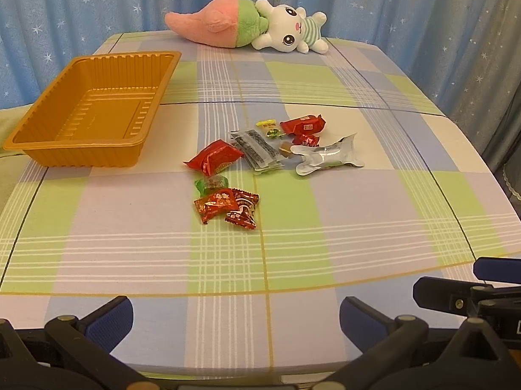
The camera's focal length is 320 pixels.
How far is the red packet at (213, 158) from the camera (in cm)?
40.0
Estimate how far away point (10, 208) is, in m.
0.354
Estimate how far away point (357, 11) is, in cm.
76.0
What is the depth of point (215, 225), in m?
0.356
